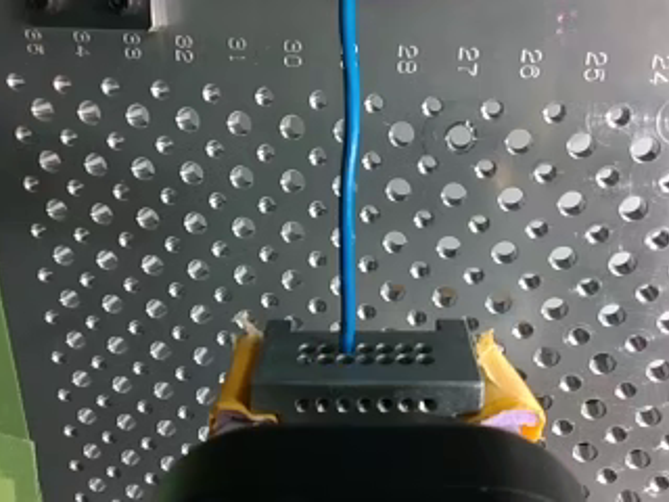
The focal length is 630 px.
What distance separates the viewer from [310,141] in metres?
0.23

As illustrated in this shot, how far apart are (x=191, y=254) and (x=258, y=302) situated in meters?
0.03

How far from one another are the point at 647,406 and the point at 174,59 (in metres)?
0.22

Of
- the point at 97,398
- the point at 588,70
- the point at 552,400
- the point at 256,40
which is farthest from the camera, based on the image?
the point at 97,398

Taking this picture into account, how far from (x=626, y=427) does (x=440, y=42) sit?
160 millimetres

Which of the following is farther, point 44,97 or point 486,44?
point 44,97

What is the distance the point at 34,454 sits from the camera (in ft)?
1.03

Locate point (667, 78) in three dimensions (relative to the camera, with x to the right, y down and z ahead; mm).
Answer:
(105, -54, 197)

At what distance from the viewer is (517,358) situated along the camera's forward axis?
0.24 m

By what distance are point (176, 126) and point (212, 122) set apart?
1.4cm

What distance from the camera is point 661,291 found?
0.719 feet

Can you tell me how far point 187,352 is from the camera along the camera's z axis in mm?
273

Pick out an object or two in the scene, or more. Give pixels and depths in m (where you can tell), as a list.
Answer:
- perforated metal tabletop (588,260): 0.221 m
- thin blue cable (348,189)

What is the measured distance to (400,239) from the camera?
0.778 ft

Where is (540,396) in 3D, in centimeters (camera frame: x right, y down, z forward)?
(8.1, 5.7, 24.3)

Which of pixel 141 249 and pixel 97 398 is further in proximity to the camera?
pixel 97 398

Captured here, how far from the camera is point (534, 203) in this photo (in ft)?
0.72

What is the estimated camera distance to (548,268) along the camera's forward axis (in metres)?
0.23
